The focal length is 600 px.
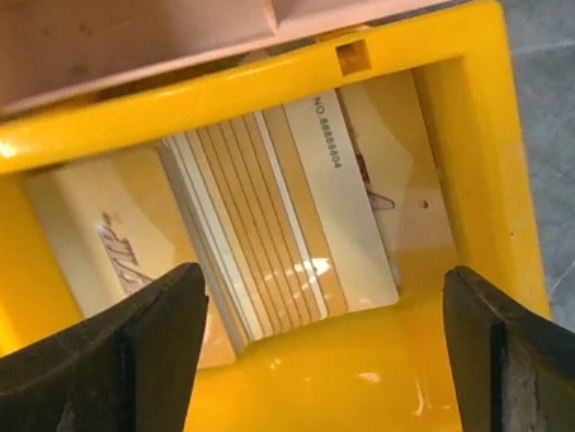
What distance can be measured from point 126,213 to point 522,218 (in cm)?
13.3

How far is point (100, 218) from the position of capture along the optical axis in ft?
0.698

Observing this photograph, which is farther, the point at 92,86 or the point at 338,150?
the point at 338,150

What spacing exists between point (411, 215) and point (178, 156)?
0.083 m

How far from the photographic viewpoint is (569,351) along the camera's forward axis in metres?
0.084

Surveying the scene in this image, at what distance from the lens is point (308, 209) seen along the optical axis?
0.685 ft

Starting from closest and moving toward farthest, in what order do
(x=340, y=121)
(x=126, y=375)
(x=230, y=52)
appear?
(x=126, y=375) < (x=230, y=52) < (x=340, y=121)

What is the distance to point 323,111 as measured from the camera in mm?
197

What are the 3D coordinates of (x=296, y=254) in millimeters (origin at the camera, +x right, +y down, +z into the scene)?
(4, 14, 215)

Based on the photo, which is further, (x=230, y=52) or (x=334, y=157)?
(x=334, y=157)

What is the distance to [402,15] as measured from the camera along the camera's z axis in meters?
0.169

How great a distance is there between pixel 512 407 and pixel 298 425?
0.108 metres

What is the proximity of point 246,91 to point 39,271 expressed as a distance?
0.118 m

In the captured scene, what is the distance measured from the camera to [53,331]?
0.699 ft

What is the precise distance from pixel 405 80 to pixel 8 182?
135mm

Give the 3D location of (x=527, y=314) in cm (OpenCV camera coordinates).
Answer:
(4.3, 1.8, 10.3)

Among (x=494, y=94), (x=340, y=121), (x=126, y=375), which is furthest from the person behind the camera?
(x=340, y=121)

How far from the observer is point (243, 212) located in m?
0.210

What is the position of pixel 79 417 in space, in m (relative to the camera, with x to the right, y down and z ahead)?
(-0.028, 0.027, 0.084)

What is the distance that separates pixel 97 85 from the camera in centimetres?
17.1

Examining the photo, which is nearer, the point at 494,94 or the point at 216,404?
the point at 494,94

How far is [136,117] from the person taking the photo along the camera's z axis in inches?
5.36

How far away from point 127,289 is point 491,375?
153mm
